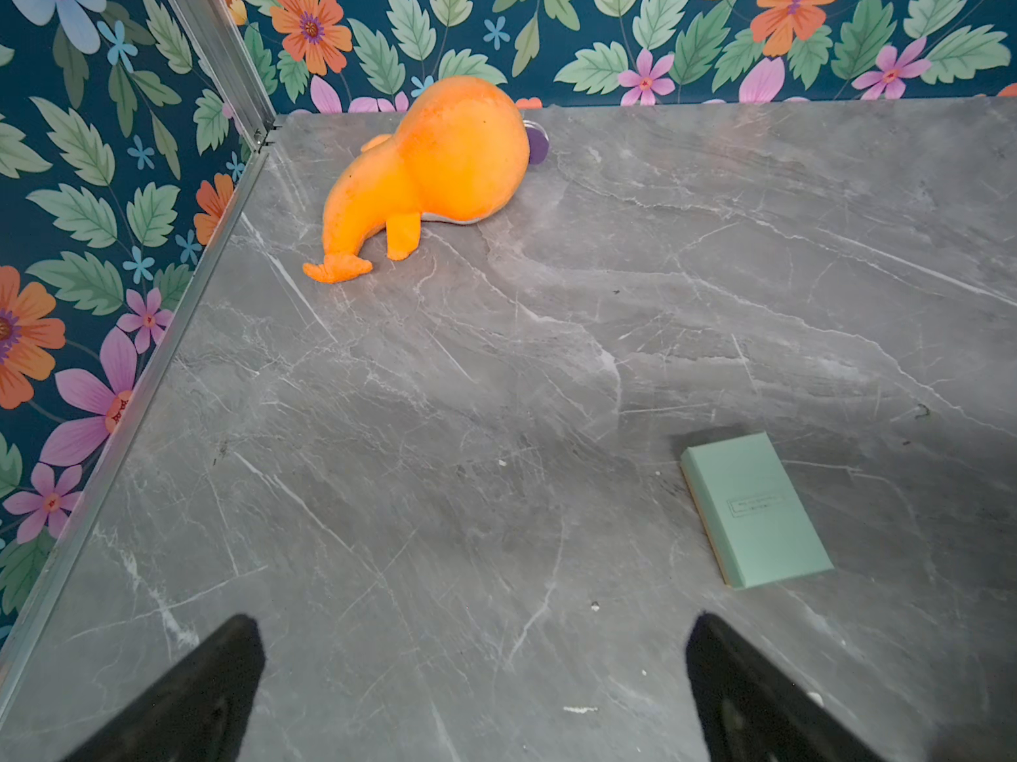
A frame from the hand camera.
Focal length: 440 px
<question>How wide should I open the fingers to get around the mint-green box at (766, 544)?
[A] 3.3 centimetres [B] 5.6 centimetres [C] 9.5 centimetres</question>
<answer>[B] 5.6 centimetres</answer>
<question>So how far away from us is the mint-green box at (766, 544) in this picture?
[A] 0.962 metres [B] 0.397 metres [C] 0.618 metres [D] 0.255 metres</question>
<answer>[D] 0.255 metres</answer>
